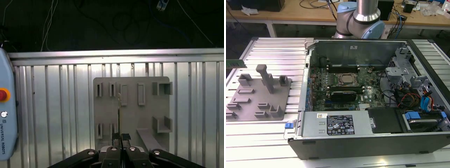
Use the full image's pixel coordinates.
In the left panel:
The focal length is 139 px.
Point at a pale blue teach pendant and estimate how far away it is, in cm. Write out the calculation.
Pixel: (7, 119)
Edges: (8, 56), (8, 159)
Span in the image = 159 − 56 = 103 px
Real span ≈ 26.8 cm
Distance = focal length × real span ÷ span in the image = 139 × 26.8 ÷ 103 = 36.2 cm
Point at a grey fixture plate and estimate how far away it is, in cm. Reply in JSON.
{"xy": [140, 117], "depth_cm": 37.8}
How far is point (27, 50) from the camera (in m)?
1.190
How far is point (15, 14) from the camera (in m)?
1.190
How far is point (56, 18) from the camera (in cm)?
118.4
